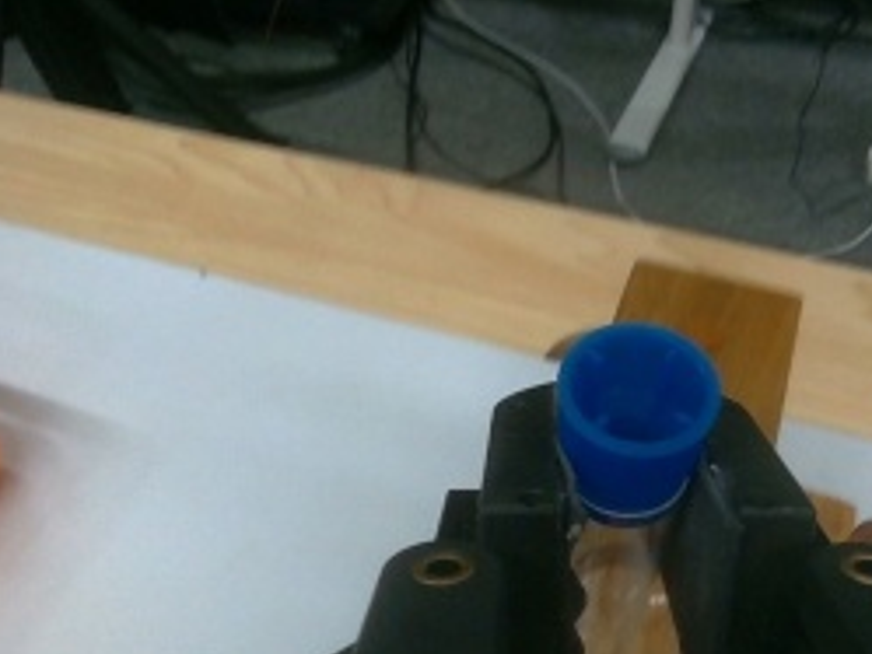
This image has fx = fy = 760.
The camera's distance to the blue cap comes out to 90 millimetres.
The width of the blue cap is 17 millimetres.
